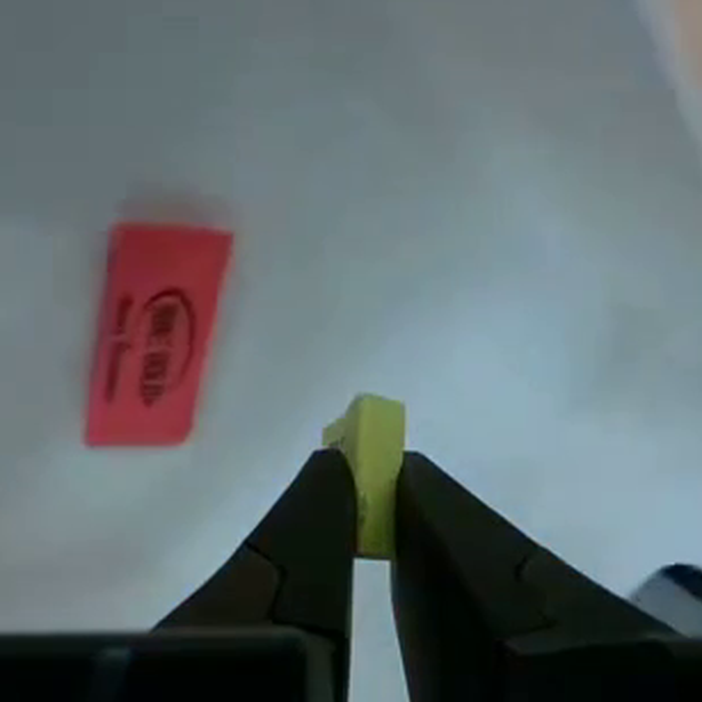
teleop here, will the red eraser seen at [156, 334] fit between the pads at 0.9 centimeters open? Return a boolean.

False

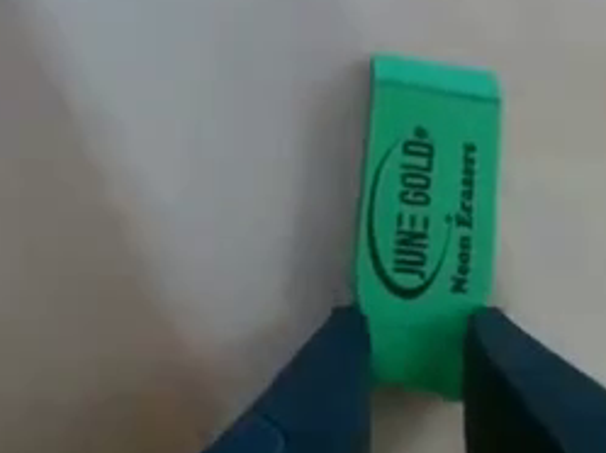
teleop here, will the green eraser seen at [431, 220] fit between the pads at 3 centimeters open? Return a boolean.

True

